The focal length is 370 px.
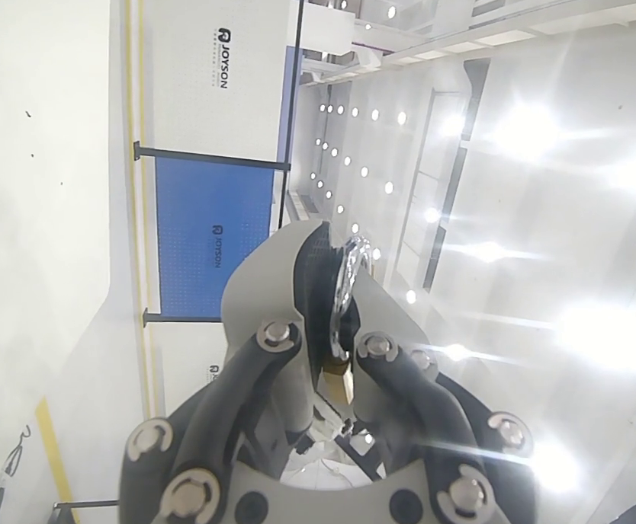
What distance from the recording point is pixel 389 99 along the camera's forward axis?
19.667 ft

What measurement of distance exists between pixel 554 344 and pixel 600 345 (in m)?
0.383

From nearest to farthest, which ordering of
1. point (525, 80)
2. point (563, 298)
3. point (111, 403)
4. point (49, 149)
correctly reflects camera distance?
point (49, 149), point (111, 403), point (563, 298), point (525, 80)

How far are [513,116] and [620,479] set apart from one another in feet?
10.921

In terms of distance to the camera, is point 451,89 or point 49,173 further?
point 451,89

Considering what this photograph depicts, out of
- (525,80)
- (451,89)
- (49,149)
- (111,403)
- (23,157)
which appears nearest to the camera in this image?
(23,157)

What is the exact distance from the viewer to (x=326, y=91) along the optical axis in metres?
7.412

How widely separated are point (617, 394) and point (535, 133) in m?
2.388

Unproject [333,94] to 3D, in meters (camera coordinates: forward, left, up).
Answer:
(7.384, -0.318, 3.419)

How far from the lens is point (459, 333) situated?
4.034 meters

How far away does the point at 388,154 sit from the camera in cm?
591.7

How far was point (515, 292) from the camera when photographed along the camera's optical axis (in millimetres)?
3383

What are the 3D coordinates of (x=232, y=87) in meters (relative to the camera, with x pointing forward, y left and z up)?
(2.733, 0.635, 1.300)

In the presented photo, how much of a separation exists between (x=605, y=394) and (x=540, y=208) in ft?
5.411

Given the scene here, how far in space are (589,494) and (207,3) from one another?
4576mm

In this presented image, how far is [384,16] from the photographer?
5.925 meters

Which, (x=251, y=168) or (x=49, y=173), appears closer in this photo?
(x=49, y=173)

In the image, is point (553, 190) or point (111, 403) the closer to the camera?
point (111, 403)

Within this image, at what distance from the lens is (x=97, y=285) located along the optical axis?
1.940 feet

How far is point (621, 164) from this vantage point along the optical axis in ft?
8.391

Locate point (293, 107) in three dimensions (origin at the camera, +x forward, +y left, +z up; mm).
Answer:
(2847, 193, 1206)

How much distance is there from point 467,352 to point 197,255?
2.965 meters

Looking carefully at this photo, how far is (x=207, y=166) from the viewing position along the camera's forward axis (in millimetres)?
2944
